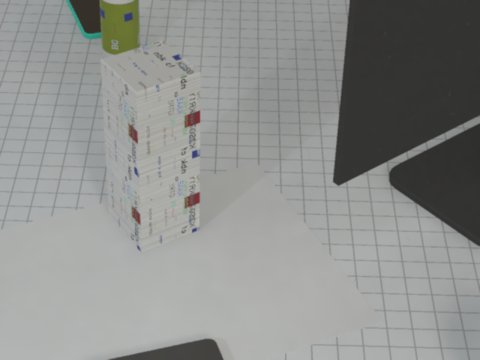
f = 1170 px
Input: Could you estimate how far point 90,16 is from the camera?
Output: 1.58 m
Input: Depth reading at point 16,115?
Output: 1.40 m
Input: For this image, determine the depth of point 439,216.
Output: 1.26 m
